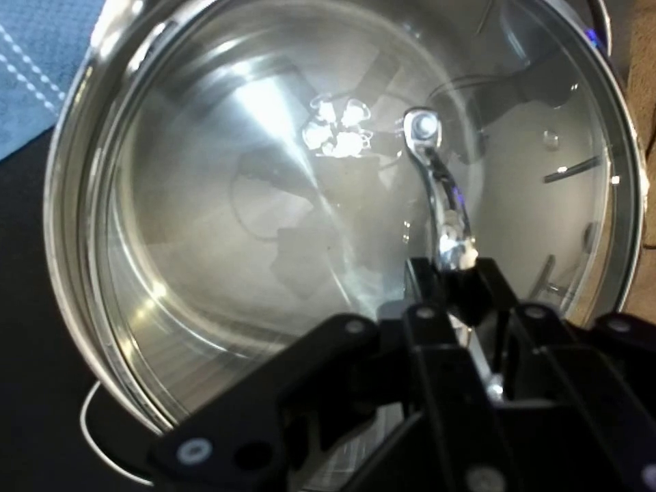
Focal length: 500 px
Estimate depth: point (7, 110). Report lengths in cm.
26.6 cm.
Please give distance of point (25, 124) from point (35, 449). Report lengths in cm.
19.8 cm.
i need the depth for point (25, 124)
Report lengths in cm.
27.0 cm.
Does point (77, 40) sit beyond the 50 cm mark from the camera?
No.
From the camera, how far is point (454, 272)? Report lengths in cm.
16.0 cm.
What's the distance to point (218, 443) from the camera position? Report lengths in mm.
86 mm.
